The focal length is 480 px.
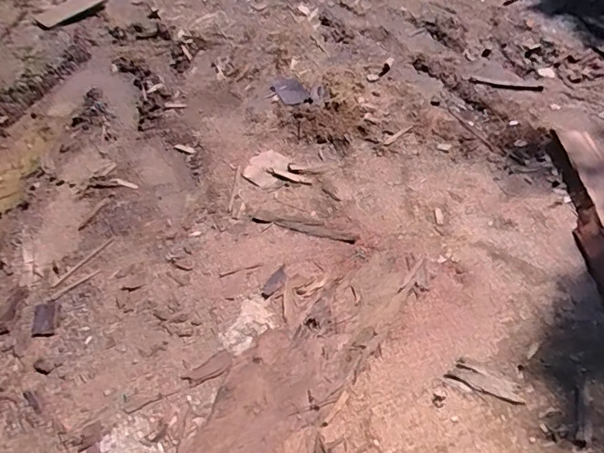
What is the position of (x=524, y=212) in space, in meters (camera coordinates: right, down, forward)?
(0.936, -0.059, 2.022)

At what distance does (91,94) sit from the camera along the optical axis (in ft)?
8.338

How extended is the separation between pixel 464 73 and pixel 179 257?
74.33 inches

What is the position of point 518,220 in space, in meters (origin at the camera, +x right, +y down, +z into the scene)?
(0.902, -0.025, 1.998)

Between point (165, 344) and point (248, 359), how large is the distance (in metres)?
0.282

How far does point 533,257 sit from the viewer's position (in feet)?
6.172

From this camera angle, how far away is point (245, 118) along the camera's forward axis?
8.089 ft

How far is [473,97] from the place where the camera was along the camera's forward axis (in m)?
2.546

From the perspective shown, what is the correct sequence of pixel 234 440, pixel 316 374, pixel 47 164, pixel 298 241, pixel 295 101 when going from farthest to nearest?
pixel 295 101 > pixel 47 164 > pixel 298 241 > pixel 316 374 > pixel 234 440

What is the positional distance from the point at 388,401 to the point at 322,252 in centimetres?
60.7

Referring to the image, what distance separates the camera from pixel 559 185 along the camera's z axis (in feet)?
6.970

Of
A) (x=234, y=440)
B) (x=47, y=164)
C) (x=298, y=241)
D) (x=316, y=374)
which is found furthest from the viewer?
(x=47, y=164)

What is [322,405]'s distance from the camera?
1.457 m

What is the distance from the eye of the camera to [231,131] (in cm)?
238.7

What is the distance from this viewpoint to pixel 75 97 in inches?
103.70

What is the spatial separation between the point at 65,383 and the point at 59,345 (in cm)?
13.8

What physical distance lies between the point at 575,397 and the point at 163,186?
174.5 cm

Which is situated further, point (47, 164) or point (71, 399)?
point (47, 164)

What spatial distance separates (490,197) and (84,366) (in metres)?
1.704

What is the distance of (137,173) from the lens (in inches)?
86.33

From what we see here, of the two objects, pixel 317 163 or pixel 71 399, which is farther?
pixel 317 163

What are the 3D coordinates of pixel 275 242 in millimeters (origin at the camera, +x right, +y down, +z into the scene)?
(-105, 62, 1896)

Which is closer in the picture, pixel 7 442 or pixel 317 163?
pixel 7 442
